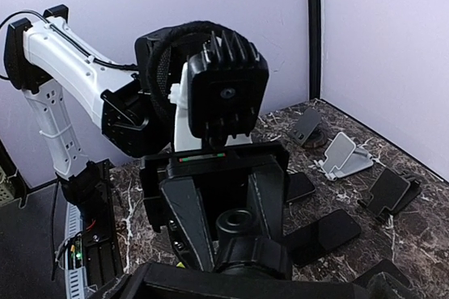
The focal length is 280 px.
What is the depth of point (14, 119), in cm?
54.5
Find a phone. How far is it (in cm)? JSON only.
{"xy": [315, 240], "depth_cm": 47.4}
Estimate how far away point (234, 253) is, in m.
0.091
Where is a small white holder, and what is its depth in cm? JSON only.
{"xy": [348, 159], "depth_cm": 61.6}
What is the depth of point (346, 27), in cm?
72.4
